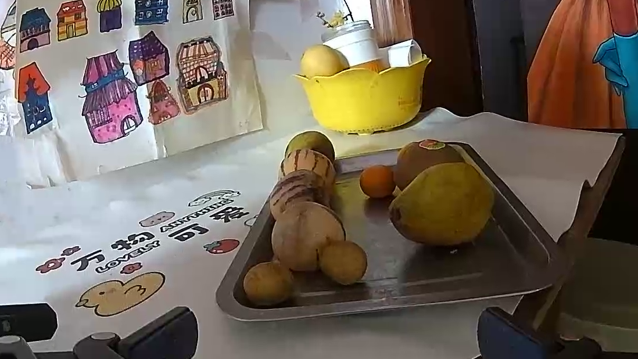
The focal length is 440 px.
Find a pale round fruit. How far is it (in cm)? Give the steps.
Location: (323, 60)
Edges: (300, 62), (346, 59)
Size in pixels = sqrt((346 - 300)**2 + (62 - 59)**2) = 46 px
Actual size ~ 6.4 cm
Distance from the camera = focal length * actual size / size in pixels = 440 * 6.4 / 46 = 61.2 cm
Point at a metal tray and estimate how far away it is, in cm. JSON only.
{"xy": [506, 265], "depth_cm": 24.9}
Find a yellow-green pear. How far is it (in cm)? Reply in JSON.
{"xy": [443, 204], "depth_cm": 26.4}
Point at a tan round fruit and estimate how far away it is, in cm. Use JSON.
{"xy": [307, 234], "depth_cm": 27.2}
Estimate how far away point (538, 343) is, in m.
0.088
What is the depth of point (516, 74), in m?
0.835
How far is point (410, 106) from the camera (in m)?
0.619
